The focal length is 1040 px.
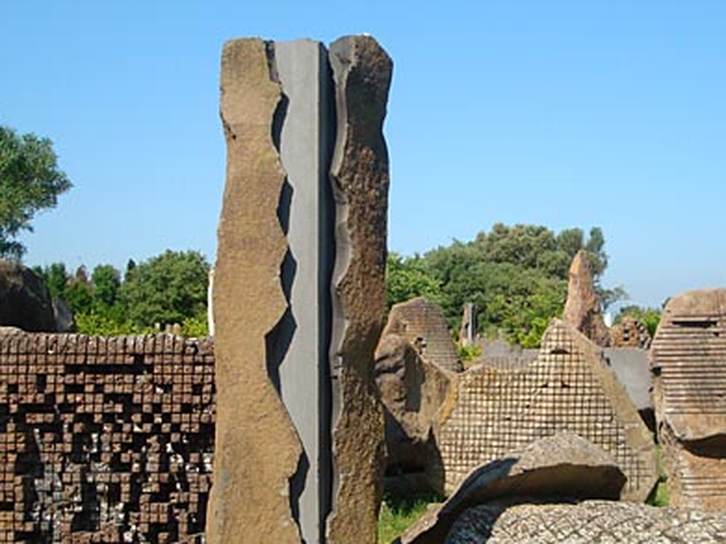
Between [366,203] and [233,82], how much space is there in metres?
0.77

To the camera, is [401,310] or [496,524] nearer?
[496,524]

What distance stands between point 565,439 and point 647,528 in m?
0.99

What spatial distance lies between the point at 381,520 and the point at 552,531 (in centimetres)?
281

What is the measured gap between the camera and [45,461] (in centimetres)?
568

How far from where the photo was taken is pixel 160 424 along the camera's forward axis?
18.2 ft

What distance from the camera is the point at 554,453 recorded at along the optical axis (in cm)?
636

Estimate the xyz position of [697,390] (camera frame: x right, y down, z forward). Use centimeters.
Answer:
(237, 84, 727)

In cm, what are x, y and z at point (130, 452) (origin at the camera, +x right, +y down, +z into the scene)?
(-123, 96, 557)

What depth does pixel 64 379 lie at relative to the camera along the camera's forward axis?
223 inches

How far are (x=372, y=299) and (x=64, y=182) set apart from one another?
57.7 ft

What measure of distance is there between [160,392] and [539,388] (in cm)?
427

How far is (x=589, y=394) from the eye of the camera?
28.7ft

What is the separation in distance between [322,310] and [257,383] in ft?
1.34

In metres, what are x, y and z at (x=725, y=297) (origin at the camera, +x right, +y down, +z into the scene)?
(2.65, 0.19, 7.52)

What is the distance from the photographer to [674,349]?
7.35 meters

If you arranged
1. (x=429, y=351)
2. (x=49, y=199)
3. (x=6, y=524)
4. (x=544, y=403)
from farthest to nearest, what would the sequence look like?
(x=49, y=199), (x=429, y=351), (x=544, y=403), (x=6, y=524)

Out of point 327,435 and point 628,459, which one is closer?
point 327,435

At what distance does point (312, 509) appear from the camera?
4.35 metres

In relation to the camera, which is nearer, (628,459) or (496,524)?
(496,524)

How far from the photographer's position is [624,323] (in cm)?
1878

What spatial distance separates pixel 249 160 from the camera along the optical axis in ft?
14.7

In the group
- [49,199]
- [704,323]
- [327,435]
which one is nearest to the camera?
[327,435]
